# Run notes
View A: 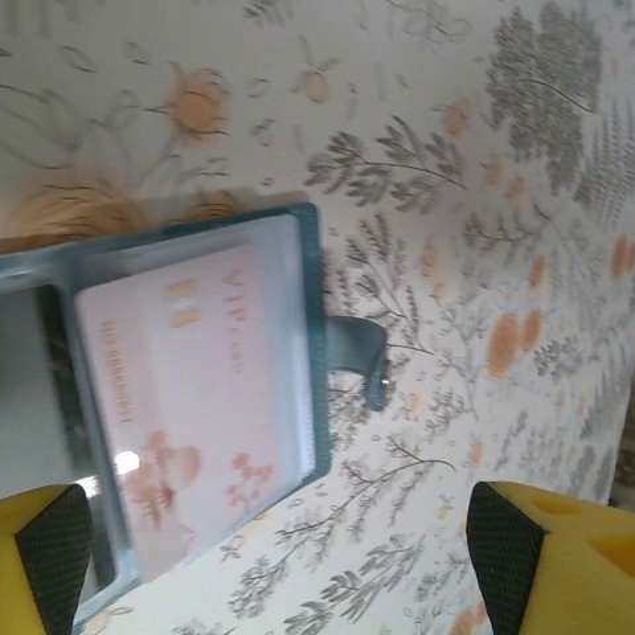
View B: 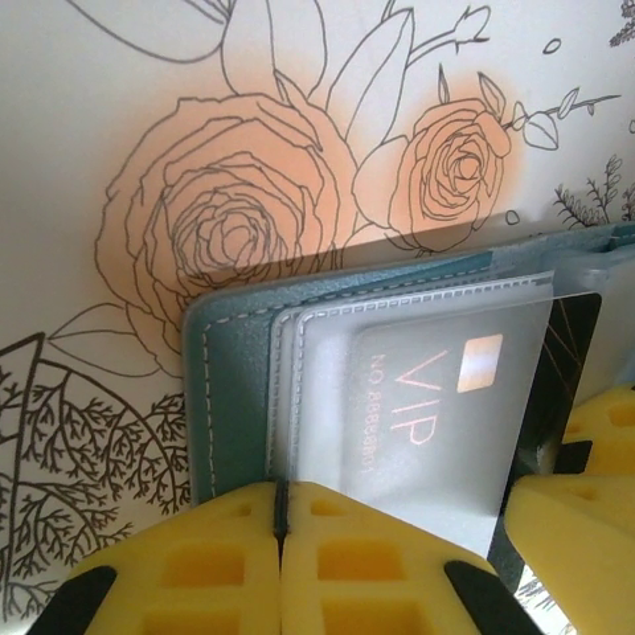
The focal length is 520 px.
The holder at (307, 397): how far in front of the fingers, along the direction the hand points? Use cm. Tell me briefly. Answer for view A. Looks like 8.0 centimetres.
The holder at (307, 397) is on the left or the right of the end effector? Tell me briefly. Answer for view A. Looks like right.
